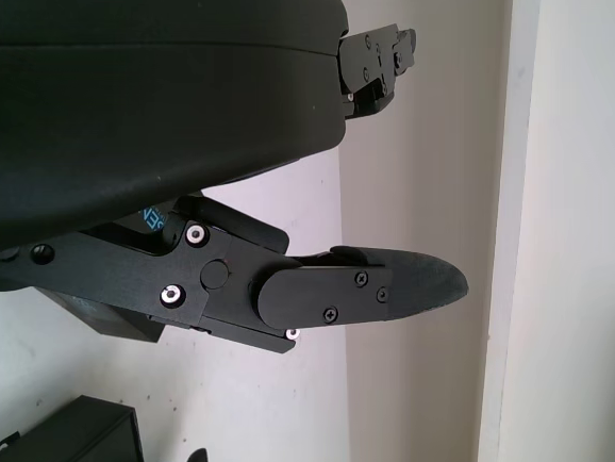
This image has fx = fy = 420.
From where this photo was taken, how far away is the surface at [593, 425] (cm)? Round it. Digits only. 52
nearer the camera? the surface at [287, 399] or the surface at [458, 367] surface at [287, 399]
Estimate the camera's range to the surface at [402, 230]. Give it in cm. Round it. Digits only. 48
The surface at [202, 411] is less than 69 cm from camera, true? Yes.
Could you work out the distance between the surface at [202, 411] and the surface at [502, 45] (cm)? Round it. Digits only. 40
